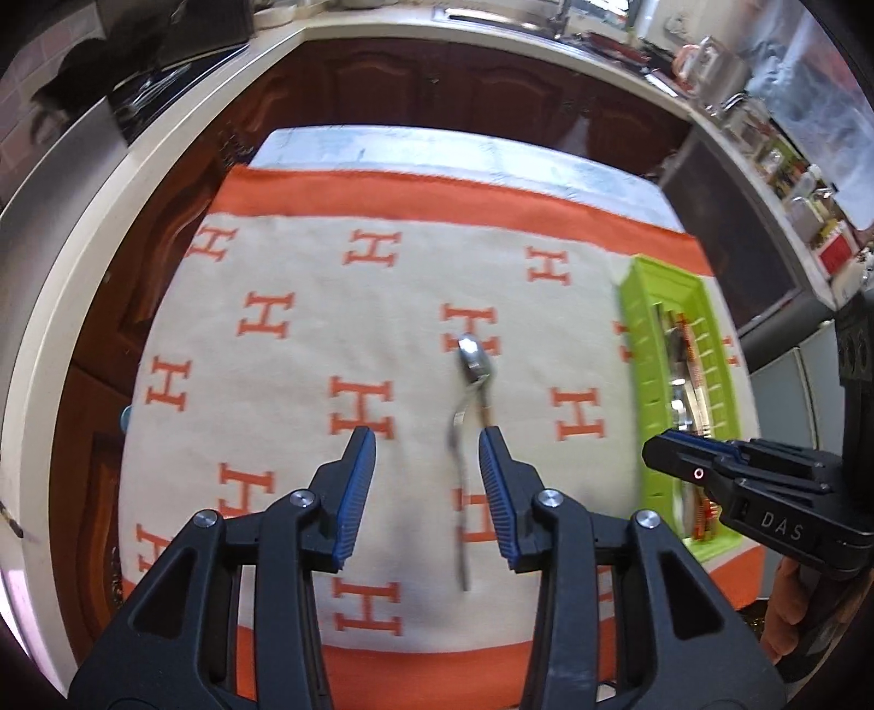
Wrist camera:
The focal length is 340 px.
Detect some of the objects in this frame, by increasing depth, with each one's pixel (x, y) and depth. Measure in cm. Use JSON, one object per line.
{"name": "metal spoon", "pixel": [477, 366], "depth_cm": 24.9}
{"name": "white orange tablecloth", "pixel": [326, 288], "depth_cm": 27.2}
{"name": "green plastic basket", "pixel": [650, 282], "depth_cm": 30.4}

